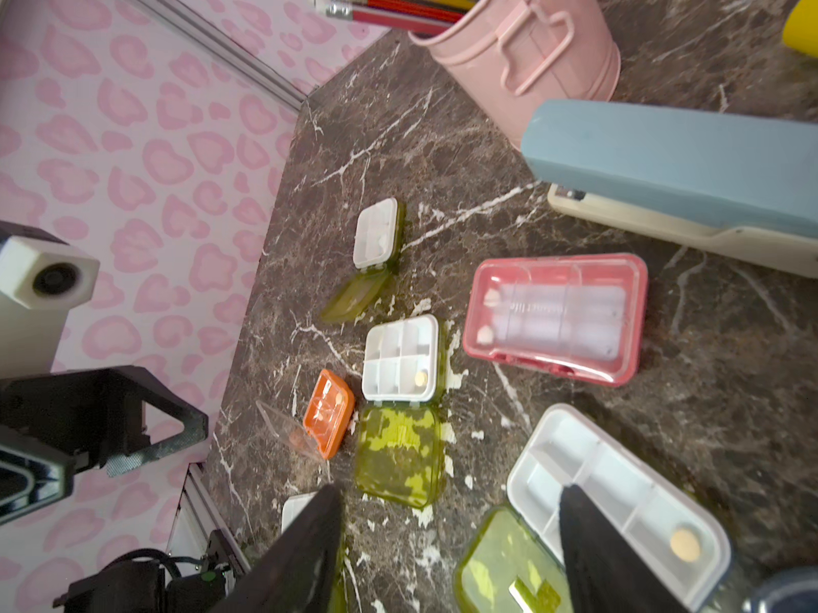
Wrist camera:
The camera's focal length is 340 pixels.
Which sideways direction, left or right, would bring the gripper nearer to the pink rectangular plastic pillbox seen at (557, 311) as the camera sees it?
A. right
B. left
A. right
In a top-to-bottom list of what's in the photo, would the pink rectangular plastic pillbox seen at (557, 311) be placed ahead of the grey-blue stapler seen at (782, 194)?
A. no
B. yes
A. no
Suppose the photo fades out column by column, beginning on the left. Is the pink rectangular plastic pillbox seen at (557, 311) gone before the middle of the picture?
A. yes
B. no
B. no
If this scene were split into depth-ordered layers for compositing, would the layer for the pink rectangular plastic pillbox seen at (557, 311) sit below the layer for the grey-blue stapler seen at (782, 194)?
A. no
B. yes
B. yes
